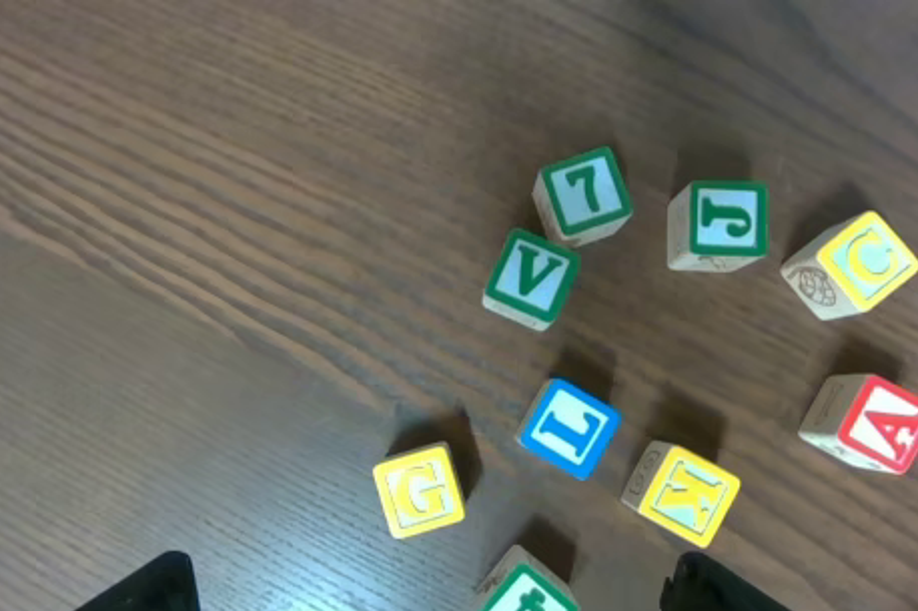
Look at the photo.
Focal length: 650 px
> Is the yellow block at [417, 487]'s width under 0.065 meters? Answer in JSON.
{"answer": true}
